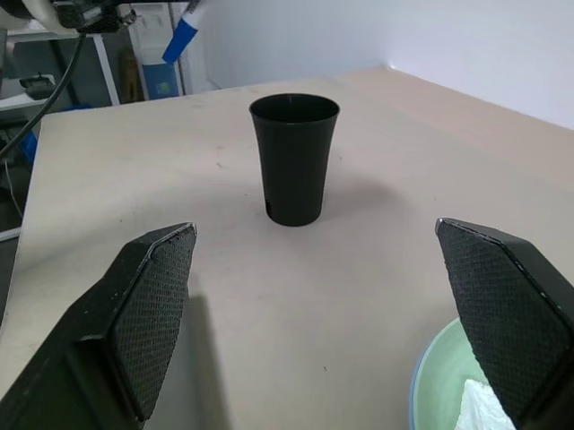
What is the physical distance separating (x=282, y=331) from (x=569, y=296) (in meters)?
0.199

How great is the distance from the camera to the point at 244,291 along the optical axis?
0.272 meters

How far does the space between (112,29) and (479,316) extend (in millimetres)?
313

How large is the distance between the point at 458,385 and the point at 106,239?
0.985 ft

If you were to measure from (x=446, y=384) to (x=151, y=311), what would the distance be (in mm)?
193

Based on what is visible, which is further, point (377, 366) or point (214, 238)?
point (214, 238)

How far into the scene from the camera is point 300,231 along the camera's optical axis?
32.8cm

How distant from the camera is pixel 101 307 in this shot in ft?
0.199

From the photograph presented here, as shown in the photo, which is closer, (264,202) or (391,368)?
(391,368)

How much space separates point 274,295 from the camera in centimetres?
26.9

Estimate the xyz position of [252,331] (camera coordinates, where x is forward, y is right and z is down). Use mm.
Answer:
(243, -20, 80)

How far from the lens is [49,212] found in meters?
0.357

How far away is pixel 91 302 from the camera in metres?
0.062

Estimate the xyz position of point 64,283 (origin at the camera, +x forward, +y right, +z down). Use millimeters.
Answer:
(280, -174, 54)

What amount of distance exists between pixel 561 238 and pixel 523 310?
32.4cm

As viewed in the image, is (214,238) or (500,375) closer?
(500,375)

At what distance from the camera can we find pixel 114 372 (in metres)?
0.060

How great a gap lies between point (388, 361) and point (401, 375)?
11 millimetres

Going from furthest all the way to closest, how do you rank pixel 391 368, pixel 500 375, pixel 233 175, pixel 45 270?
pixel 233 175 > pixel 45 270 > pixel 391 368 > pixel 500 375

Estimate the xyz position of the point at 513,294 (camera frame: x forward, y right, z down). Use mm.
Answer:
(68, 45, 15)

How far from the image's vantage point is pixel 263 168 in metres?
0.315

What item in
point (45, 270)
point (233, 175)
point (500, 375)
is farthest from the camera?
point (233, 175)

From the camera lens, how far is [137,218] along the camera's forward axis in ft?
1.136
